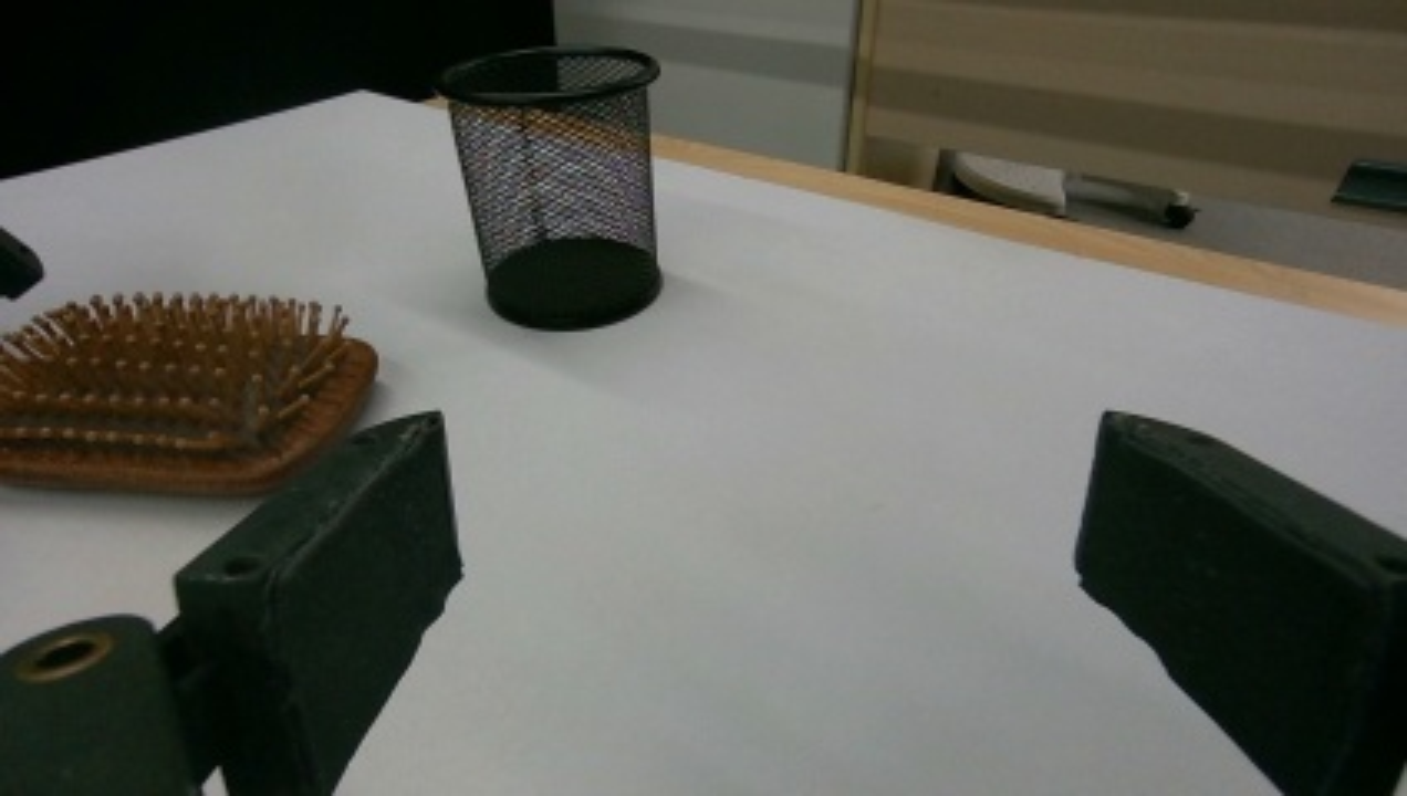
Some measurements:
please estimate depth for the cup
(in mm)
Answer:
It's about 278 millimetres away.
Would you mind estimating how wide the cup is? (in mm)
Answer:
Close to 75 millimetres.
What is the maximum extent of the cup? (in mm)
Answer:
Around 127 millimetres long.
